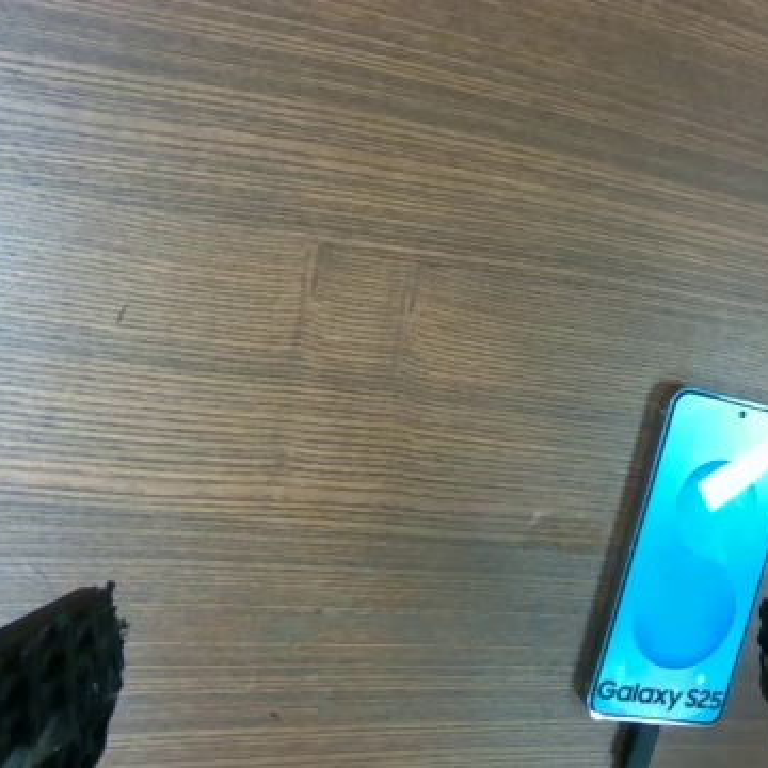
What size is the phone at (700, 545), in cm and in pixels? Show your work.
Real span ≈ 14.6 cm
Edge pixels: (650, 722), (742, 402)
Span in pixels = √((742 − 650)² + (722 − 402)²) = 333 px
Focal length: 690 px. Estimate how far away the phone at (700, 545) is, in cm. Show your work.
Distance from the camera = focal length × real span / span in pixels = 690 × 14.6 / 333 = 30.3 cm
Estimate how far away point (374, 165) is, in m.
0.248
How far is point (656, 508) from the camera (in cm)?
29.0
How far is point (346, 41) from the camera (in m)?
0.240
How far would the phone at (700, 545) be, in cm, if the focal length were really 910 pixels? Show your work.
Distance from the camera = focal length × real span / span in pixels = 910 × 14.6 / 333 = 39.9 cm
